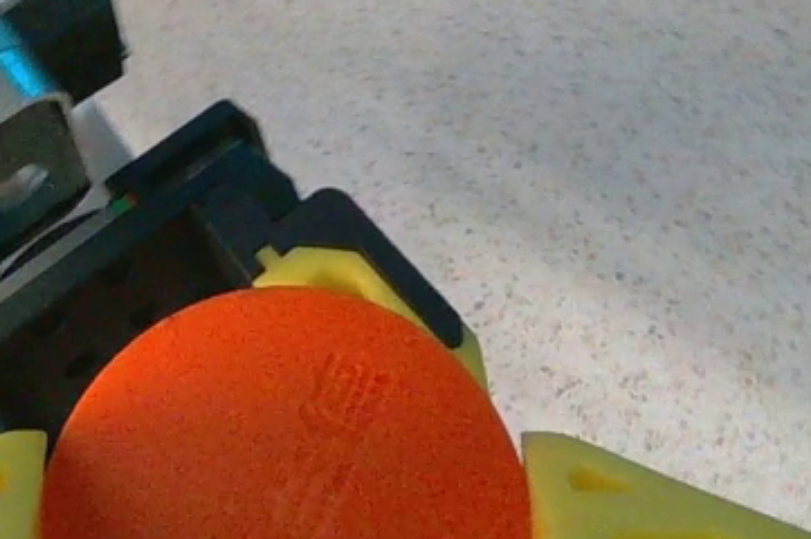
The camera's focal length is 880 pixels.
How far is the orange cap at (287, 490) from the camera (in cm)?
8.2
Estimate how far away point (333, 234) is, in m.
0.17
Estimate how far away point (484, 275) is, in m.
0.41
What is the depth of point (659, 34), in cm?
42.9
